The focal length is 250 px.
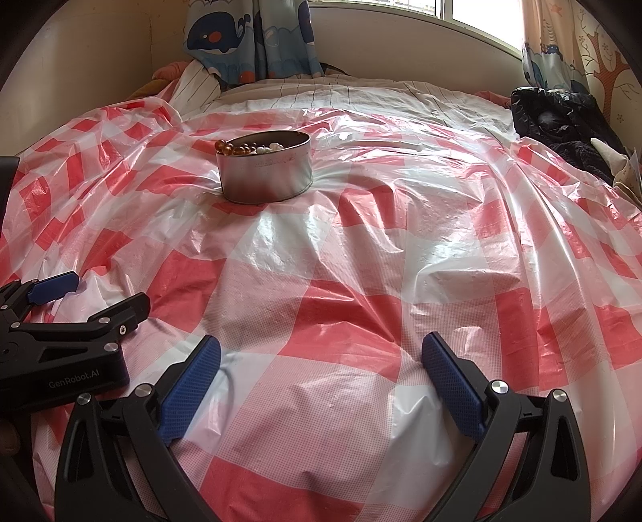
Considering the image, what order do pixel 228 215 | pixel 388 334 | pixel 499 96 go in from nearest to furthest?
1. pixel 388 334
2. pixel 228 215
3. pixel 499 96

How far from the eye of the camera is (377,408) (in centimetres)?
8.2

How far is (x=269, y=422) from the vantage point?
7.8 centimetres

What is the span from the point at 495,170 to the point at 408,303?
246 millimetres

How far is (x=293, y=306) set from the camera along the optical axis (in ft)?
0.425

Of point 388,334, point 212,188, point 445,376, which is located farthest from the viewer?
point 212,188

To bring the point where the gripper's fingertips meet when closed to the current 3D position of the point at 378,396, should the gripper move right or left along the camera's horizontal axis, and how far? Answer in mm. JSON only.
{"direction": "right", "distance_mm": 21}

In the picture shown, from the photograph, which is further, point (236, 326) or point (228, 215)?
point (228, 215)

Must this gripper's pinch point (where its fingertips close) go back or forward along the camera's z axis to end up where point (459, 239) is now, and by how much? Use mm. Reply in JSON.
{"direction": "forward", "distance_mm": 26}

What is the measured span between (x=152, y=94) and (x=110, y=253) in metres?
0.797

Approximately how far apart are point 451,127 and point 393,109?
176mm

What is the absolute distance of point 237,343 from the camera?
11.2 cm

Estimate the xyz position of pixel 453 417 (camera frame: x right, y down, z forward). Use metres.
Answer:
(0.049, 0.055, 0.070)

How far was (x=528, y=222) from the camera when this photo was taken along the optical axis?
15.2 cm

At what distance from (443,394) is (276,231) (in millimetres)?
146

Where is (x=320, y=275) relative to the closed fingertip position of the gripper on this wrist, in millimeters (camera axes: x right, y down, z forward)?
(-2, -33, 17)

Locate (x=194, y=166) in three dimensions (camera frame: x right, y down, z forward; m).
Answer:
(-0.156, -0.126, 0.254)

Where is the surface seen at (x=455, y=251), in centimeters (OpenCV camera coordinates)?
(8.8, -1.2, 14.7)

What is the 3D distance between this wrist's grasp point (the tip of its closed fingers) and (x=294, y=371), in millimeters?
36

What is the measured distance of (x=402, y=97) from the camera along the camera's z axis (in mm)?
614

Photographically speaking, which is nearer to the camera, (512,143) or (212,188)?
(212,188)

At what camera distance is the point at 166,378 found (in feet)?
0.229

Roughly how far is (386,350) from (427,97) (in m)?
0.832

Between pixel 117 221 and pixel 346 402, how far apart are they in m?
0.244

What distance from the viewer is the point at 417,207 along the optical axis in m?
0.183

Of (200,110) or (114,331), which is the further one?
(200,110)

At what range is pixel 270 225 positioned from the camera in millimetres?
179
